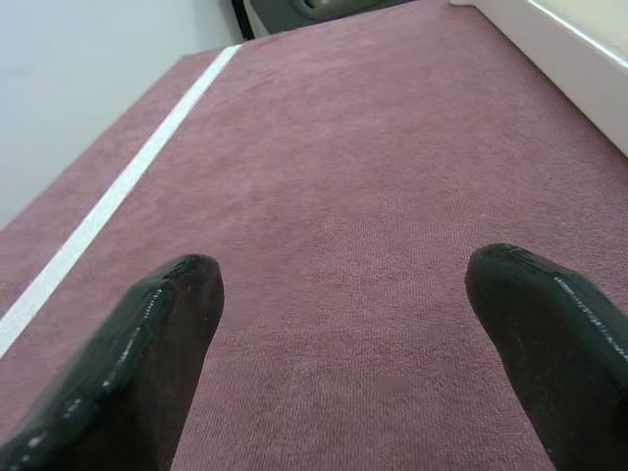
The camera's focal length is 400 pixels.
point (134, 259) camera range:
0.272 m
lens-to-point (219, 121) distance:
0.418 m
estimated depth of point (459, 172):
0.239 m
